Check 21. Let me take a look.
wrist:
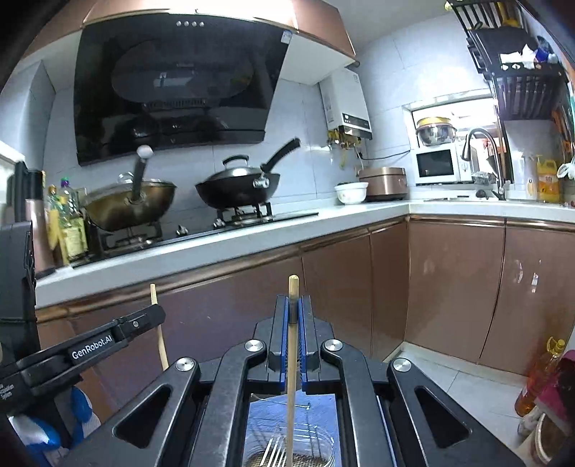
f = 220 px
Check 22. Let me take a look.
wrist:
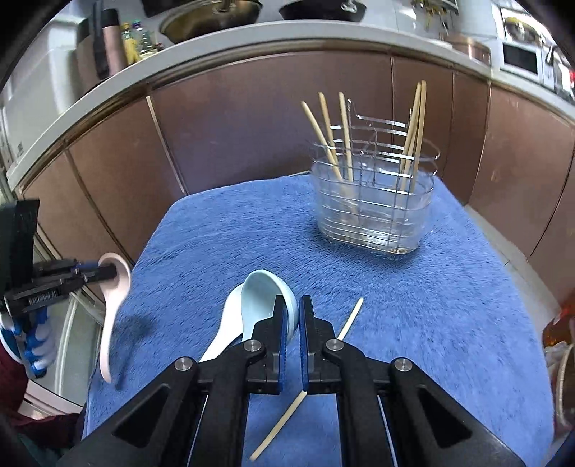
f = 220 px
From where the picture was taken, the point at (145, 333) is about 21.2cm away.
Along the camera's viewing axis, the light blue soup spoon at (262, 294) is 13.7cm out.
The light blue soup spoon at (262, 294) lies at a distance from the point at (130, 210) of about 45.5cm.
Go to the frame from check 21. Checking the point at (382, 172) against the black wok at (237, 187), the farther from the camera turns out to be the point at (382, 172).
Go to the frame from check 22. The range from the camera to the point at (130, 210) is 40.3cm.
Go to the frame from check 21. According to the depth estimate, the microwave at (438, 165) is 110.1cm from the camera.
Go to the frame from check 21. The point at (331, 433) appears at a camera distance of 28.5cm.
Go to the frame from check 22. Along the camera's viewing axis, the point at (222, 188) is 43.6cm out.
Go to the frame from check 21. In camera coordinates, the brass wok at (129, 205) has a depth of 45.8cm.
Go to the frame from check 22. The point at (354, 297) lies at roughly 22.0cm from the camera.
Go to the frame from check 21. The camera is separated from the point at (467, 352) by 68.8cm.
